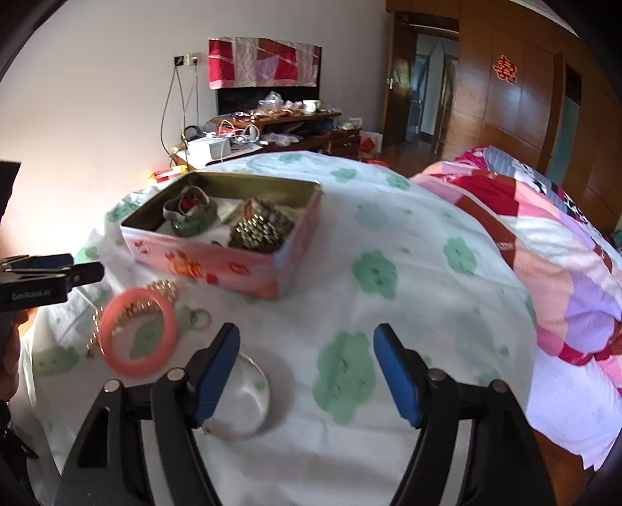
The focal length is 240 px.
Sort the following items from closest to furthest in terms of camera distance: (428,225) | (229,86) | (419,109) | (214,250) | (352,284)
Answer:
1. (214,250)
2. (352,284)
3. (428,225)
4. (229,86)
5. (419,109)

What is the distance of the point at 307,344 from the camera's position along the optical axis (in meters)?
0.166

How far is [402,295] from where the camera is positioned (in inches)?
7.81

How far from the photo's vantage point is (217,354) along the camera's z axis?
83 millimetres

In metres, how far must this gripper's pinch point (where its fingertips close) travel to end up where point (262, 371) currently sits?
0.050

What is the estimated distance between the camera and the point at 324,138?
5.035 ft

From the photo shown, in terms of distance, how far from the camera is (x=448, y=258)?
23.5 cm

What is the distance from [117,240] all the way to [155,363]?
19.6cm

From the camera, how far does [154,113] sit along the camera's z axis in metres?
0.968

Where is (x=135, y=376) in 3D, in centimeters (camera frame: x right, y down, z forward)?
(-12.4, 8.2, 12.9)

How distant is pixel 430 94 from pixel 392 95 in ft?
6.644

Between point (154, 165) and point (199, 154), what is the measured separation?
432 millimetres

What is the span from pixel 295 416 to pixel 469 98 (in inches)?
122.33

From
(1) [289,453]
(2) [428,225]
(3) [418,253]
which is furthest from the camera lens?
(2) [428,225]

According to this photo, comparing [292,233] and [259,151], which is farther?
[259,151]

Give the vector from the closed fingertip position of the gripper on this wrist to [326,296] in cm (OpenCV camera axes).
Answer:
(1.8, -1.1, 7.0)

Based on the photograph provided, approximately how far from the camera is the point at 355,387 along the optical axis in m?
0.140

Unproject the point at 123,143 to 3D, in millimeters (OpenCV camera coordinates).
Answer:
(-1039, -701, 934)

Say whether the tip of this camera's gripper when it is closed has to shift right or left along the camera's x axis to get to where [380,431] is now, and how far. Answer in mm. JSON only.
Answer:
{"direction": "right", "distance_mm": 46}

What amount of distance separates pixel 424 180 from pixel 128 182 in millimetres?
1513

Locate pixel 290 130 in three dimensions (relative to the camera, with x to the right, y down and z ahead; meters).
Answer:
(-0.091, -0.946, 1.489)

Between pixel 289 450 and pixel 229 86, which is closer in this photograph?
pixel 289 450

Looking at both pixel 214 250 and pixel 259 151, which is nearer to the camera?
pixel 214 250

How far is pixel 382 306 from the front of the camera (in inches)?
7.47

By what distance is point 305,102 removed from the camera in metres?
1.298

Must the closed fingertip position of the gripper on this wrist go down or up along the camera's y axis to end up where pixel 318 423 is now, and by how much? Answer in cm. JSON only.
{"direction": "down", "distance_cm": 5.9}

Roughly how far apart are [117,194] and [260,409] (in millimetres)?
1548
